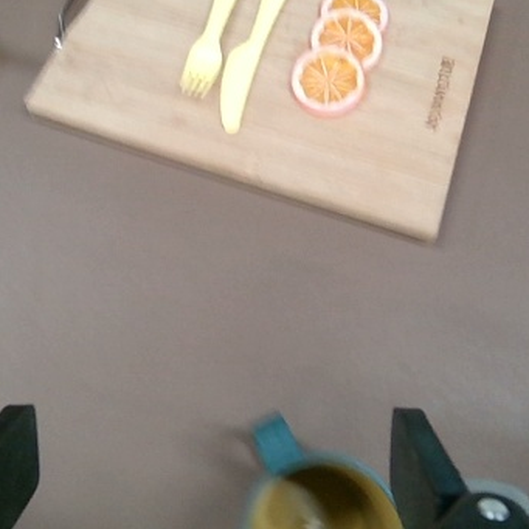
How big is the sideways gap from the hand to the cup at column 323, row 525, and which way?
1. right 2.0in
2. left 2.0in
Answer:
1
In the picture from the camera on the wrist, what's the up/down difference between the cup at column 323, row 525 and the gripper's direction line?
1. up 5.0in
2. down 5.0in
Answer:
2
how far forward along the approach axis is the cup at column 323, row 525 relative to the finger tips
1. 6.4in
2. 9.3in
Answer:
1
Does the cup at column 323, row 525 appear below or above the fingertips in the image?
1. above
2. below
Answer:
2
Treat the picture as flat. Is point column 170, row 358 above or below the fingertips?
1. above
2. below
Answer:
1
